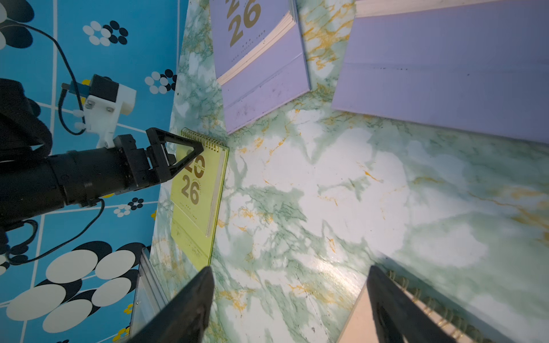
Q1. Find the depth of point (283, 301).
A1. Approx. 219 mm

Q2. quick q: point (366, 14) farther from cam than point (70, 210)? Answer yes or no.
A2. No

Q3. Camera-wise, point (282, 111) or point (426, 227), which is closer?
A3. Point (426, 227)

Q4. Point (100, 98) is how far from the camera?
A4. Approx. 254 mm

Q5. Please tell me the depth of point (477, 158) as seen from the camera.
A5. Approx. 125 mm

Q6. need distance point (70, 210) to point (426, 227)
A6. Approx. 613 mm

